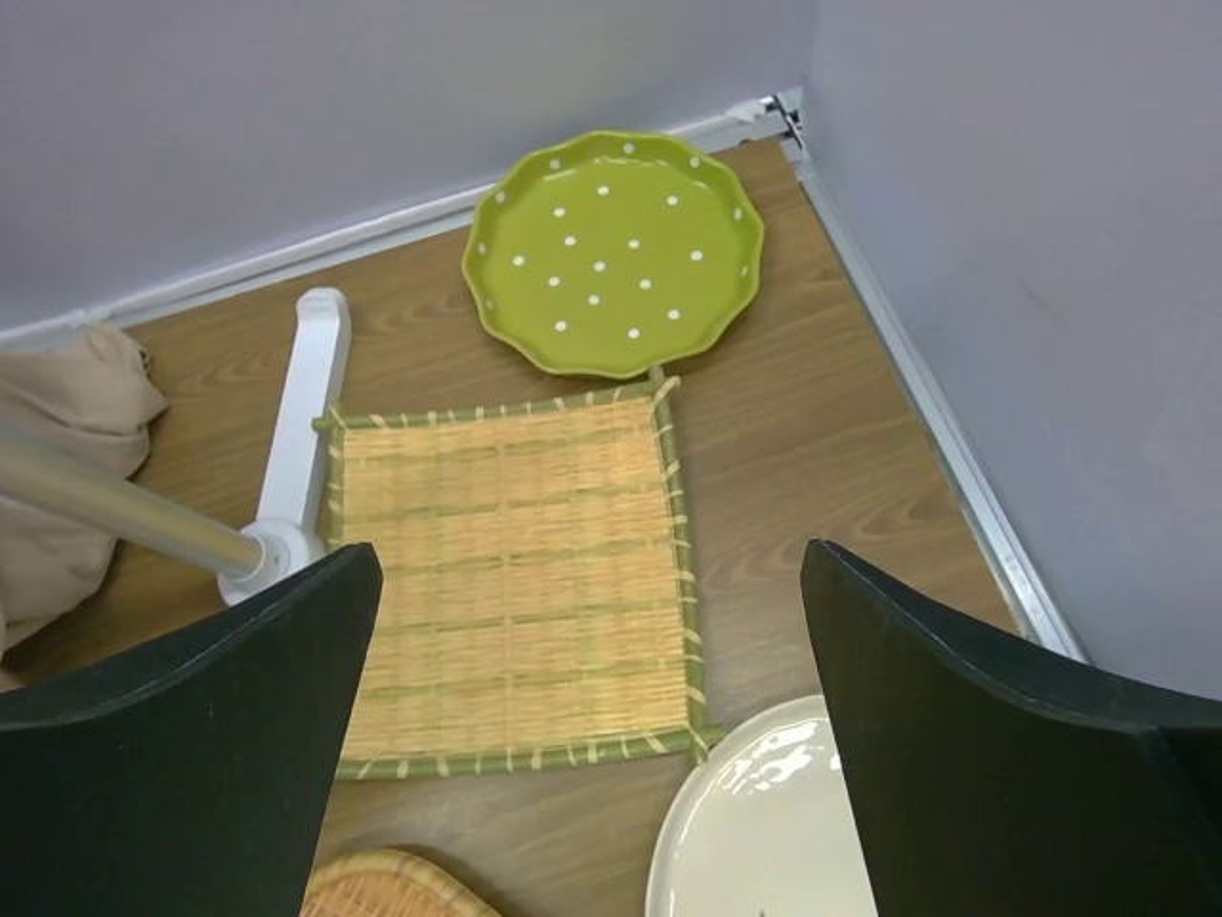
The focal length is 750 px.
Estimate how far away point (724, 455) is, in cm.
45.1
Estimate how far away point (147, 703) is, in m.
0.077
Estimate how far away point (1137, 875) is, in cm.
5.8
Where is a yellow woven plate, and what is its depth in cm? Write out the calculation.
Pixel: (506, 574)
Opposite edges: (494, 407), (524, 769)
Apparent size = √((524 - 494)² + (769 - 407)²) = 363 px
Real size ≈ 21.0 cm
Distance from the camera = focal length × real size / apparent size = 750 × 21.0 / 363 = 43.4 cm
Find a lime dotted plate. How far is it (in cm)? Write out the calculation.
Pixel: (615, 249)
Opposite edges: (475, 303), (753, 205)
Apparent size = √((753 - 475)² + (303 - 205)²) = 295 px
Real size ≈ 19.2 cm
Distance from the camera = focal length × real size / apparent size = 750 × 19.2 / 295 = 48.8 cm
